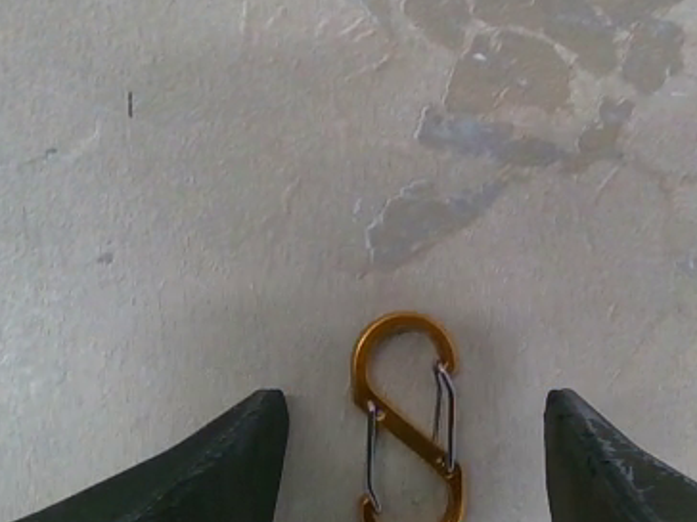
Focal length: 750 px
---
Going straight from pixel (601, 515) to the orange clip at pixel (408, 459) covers 0.074 m.
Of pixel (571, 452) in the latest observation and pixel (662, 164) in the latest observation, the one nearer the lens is pixel (571, 452) in the latest observation.
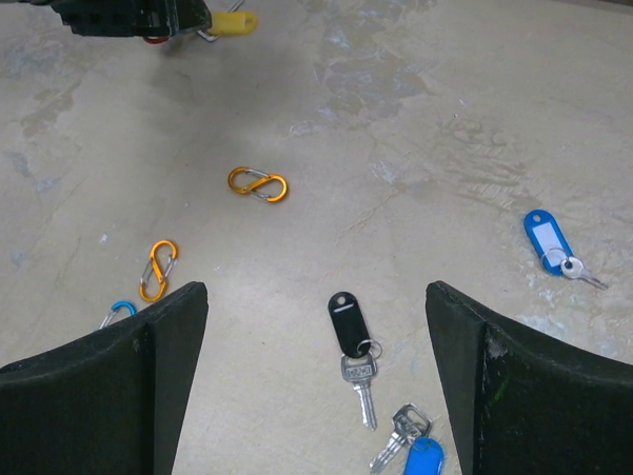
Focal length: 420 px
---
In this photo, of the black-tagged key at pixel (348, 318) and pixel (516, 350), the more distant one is the black-tagged key at pixel (348, 318).
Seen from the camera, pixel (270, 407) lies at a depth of 0.294 m.
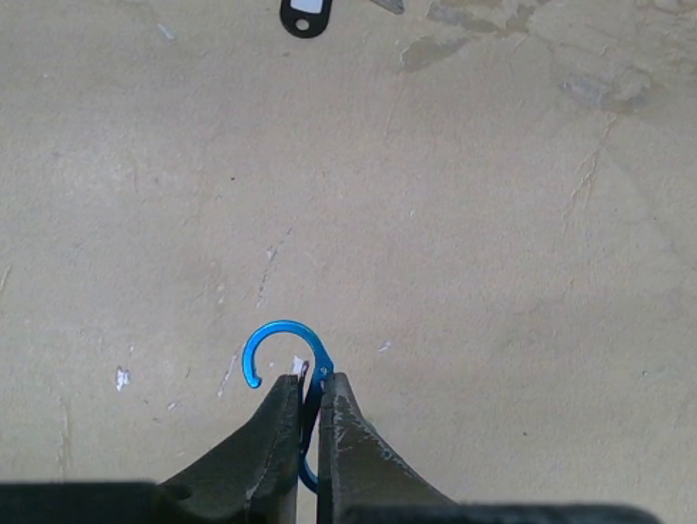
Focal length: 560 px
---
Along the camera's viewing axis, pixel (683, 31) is 0.274 m out.
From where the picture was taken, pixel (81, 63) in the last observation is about 0.242 m away.
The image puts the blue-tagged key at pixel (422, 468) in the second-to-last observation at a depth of 0.263 m.
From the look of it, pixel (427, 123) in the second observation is 0.328 m from the camera.
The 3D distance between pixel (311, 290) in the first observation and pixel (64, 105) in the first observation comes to 0.060 m.
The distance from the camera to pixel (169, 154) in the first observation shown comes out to 0.156 m.
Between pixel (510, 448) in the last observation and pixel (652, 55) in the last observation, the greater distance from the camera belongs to pixel (652, 55) in the last observation.
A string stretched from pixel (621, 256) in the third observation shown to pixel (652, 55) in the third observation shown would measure 0.101 m.
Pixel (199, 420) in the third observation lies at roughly 0.220 m from the camera.
